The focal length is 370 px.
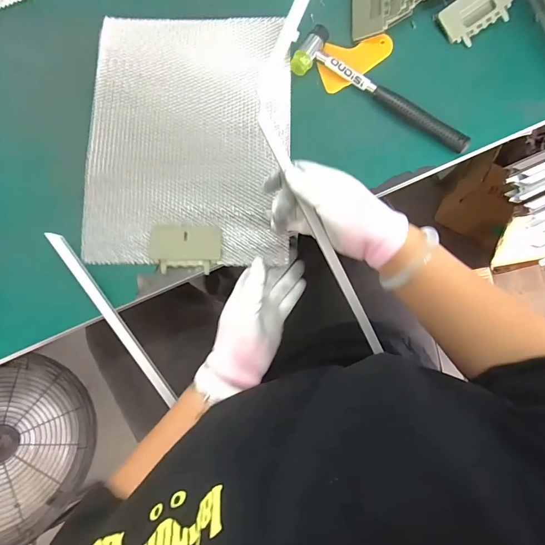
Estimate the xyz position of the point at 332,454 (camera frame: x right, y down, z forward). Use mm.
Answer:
(42, 129, 259)

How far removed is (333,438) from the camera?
0.269 meters

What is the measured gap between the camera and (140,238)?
0.449 m

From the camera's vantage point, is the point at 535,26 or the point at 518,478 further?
the point at 535,26

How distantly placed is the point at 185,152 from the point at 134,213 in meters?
0.101

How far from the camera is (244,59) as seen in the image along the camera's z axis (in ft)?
1.566

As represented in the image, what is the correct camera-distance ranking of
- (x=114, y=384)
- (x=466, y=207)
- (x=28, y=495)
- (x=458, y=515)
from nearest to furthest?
(x=458, y=515)
(x=114, y=384)
(x=28, y=495)
(x=466, y=207)

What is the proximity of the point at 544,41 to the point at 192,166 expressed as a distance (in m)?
0.482

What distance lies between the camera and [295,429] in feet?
0.938

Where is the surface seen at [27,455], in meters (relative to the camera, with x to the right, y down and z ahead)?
(-0.585, 0.438, 0.874)

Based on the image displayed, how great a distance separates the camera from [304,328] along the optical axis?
549 millimetres

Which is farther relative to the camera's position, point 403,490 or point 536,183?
point 536,183

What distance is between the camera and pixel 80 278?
1.404 ft

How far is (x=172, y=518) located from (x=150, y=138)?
1.336 ft

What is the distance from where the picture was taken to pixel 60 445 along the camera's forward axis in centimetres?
94.0

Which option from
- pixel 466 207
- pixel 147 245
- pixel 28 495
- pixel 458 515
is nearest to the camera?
pixel 458 515

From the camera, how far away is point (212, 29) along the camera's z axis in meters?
0.488

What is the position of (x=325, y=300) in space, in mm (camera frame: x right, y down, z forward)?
(78, 41, 542)

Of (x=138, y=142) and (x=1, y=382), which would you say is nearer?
(x=138, y=142)

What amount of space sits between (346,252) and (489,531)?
257mm

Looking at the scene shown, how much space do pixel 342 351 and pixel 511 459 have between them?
0.299 meters

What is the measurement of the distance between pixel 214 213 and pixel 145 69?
0.214 meters

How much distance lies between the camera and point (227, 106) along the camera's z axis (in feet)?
1.539
